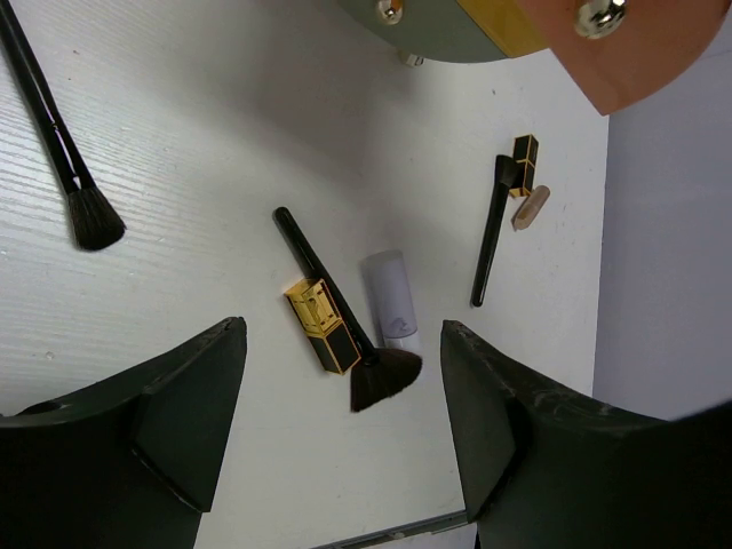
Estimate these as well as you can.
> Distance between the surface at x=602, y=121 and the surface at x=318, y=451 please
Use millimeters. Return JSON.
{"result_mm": 753}
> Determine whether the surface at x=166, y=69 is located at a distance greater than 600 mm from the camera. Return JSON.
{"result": false}
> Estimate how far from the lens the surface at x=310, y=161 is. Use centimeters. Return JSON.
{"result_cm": 34.7}
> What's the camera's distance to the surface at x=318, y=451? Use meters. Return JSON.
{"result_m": 0.353}
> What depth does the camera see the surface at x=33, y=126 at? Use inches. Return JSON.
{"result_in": 8.9}
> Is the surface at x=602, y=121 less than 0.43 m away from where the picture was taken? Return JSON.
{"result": false}
